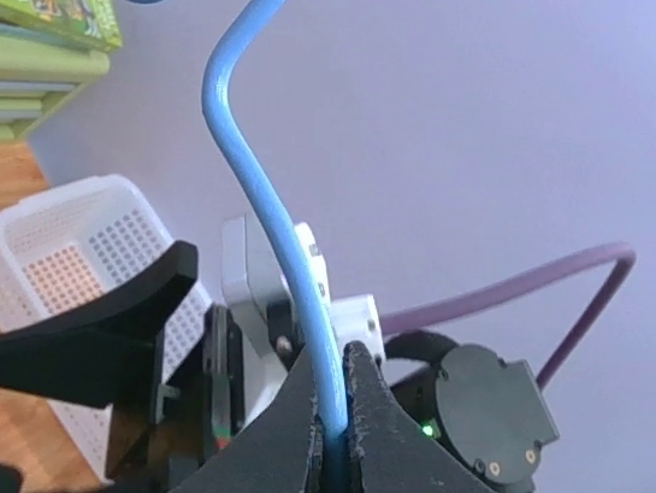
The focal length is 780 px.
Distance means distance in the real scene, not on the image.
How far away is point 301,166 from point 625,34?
39.1cm

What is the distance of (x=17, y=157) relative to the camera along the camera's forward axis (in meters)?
1.02

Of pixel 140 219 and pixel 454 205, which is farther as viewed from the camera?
pixel 140 219

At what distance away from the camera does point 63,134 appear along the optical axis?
1.05 metres

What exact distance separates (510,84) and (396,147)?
146mm

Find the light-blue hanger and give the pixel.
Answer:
[217, 95]

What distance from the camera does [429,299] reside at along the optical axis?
0.92 m

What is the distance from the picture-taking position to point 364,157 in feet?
3.02

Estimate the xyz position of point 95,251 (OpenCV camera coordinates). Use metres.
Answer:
(-0.304, 0.006, 1.031)

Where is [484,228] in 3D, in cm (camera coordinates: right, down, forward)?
(17.8, -2.1, 88.5)

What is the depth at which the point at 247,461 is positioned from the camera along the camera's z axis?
0.09m

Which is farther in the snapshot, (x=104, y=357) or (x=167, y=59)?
(x=167, y=59)

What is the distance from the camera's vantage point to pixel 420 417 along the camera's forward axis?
288 millimetres

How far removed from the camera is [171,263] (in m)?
0.33

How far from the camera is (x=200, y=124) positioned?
3.234 feet

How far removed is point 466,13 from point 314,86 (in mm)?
195

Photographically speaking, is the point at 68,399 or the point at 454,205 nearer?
the point at 68,399
